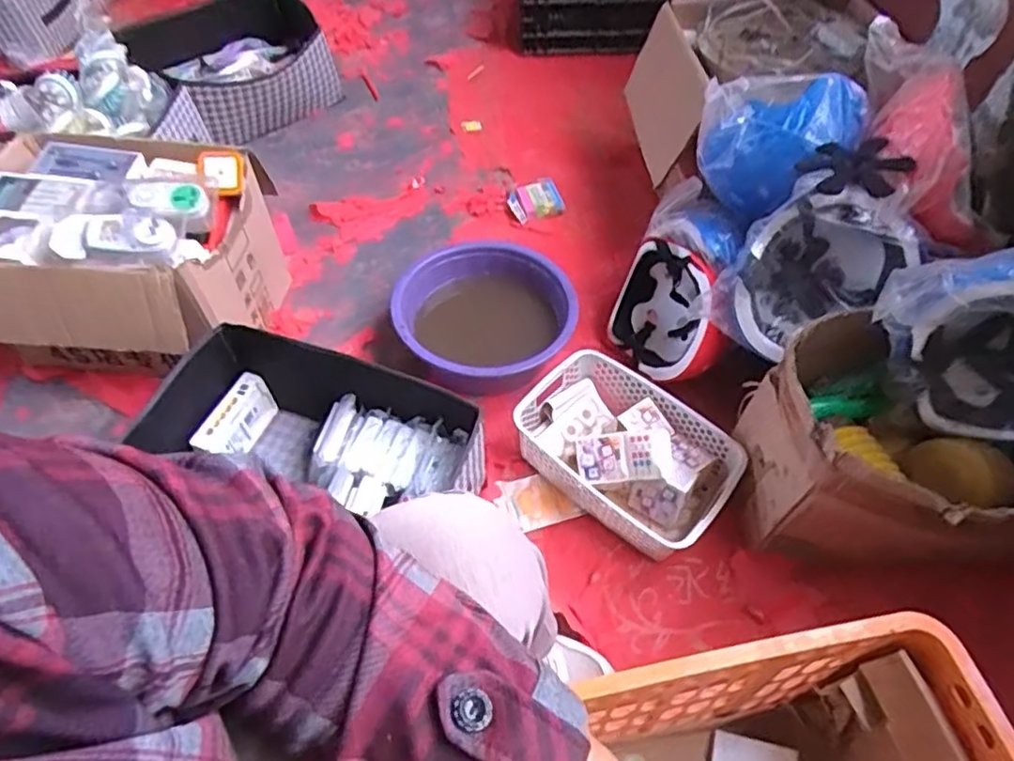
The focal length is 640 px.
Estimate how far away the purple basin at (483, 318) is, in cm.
105.8
